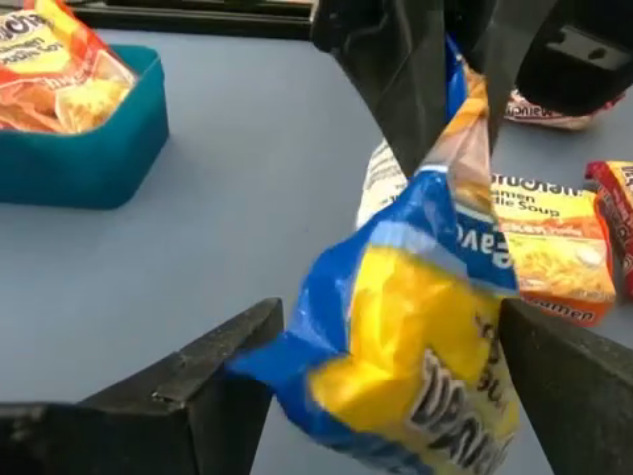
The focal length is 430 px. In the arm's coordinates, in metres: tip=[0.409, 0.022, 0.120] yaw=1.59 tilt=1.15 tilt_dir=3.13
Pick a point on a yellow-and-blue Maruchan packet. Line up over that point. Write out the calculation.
Yellow-and-blue Maruchan packet: pixel (384, 370)
Going straight down, the gripper lands at: (393, 316)
Error right in the image: about -0.006 m
Error up in the image: about -0.027 m
Image right, in the arm's axes = (cos(yaw), sin(yaw)) = (cos(1.59), sin(1.59)) = (-0.019, 1.000)
Image up, in the arm's axes = (-sin(yaw), cos(yaw)) = (-1.000, -0.019)
Move = error right * image right + error up * image up = -0.006 * (-0.019, 1.000) + (-0.027) * (-1.000, -0.019) = (0.027, -0.005) m
Goal = tip + move = (0.409, 0.022) + (0.027, -0.005) = (0.436, 0.017) m
Length of the move = sqrt(0.027^2 + (-0.005)^2) = 0.027 m
Lined up to begin with (within 0.02 m)? 0.027 >= 0.02, so no
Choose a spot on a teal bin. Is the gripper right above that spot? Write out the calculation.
Teal bin: pixel (82, 170)
Going straight down, the gripper lands at: (393, 316)
Error right in the image: about -0.176 m
Error up in the image: about 0.155 m
Image right, in the arm's axes = (cos(yaw), sin(yaw)) = (cos(1.59), sin(1.59)) = (-0.019, 1.000)
Image up, in the arm's axes = (-sin(yaw), cos(yaw)) = (-1.000, -0.019)
Move = error right * image right + error up * image up = -0.176 * (-0.019, 1.000) + 0.155 * (-1.000, -0.019) = (-0.152, -0.179) m
Goal = tip + move = (0.409, 0.022) + (-0.152, -0.179) = (0.257, -0.157) m
Length of the move = sqrt((-0.152)^2 + (-0.179)^2) = 0.235 m
Lined up (within 0.02 m)? 0.235 >= 0.02, so no
